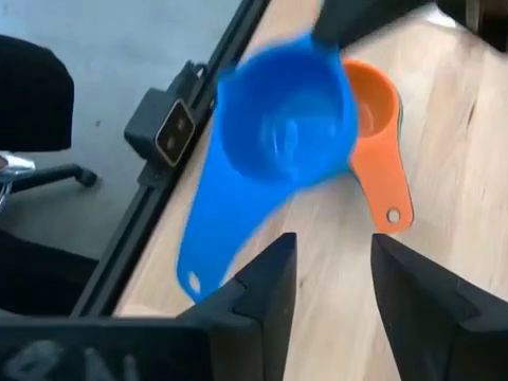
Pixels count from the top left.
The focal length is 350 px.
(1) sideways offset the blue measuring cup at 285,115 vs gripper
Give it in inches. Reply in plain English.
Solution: Taken left-right from the claw, the blue measuring cup at 285,115 is located 0.7 inches to the left.
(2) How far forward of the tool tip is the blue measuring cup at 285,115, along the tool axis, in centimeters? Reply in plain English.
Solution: Depth-wise, along the approach, the blue measuring cup at 285,115 lies in front of the fingers by 5.6 centimeters.
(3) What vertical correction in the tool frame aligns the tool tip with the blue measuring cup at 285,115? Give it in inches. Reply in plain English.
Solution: The TCP, moving up or down in the gripper's frame to center on the blue measuring cup at 285,115, needs to go 1.3 inches up.
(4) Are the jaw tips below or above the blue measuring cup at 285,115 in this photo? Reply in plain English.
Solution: The jaw tips appear below the blue measuring cup at 285,115 in the photo.
